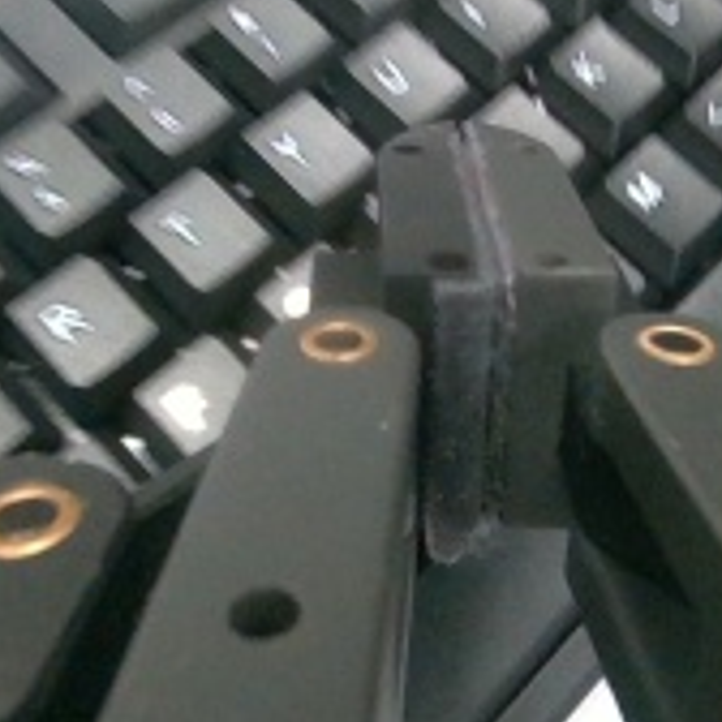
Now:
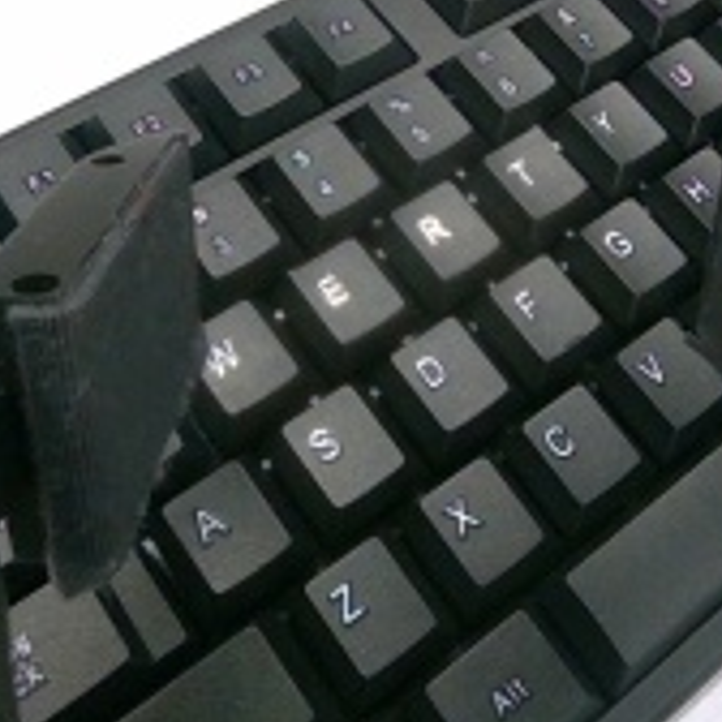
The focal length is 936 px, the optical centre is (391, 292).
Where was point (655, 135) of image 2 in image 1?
[353, 155]
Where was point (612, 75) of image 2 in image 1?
[301, 84]
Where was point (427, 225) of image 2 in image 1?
[60, 318]
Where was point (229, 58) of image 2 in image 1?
out of view
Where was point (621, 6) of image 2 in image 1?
[319, 1]
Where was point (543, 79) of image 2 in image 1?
[213, 105]
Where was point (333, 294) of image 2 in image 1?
out of view
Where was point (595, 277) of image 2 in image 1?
hidden
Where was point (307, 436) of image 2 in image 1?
out of view
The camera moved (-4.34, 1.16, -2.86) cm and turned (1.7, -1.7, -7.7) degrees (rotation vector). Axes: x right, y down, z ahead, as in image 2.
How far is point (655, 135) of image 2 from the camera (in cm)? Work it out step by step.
Match in image 1: (353, 155)
Lens distortion: small
Without the rotation = (353, 155) rotated by (-1.7, 1.7, 7.7) degrees = (398, 181)
Disparity in x = 398 - 655 = -257 px
Pixels from centre = 398 - 391 = 7 px
Depth = (focal length × move right - pixels from centre × move ahead) / disparity = (936 × (-4.34) - 7 × (-2.86)) / (-257) = (-4062.24 - (-20.02)) / (-257) = -4042.22 / (-257) = 15.7 cm
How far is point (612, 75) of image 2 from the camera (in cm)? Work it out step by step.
Match in image 1: (301, 84)
Lens distortion: small
Without the rotation = (301, 84) rotated by (-1.7, 1.7, 7.7) degrees = (356, 105)
Disparity in x = 356 - 612 = -256 px
Pixels from centre = 356 - 391 = -35 px
Depth = (focal length × move right - pixels from centre × move ahead) / disparity = (936 × (-4.34) - (-35) × (-2.86)) / (-256) = (-4062.24 - 100.1) / (-256) = -4162.34 / (-256) = 16.3 cm
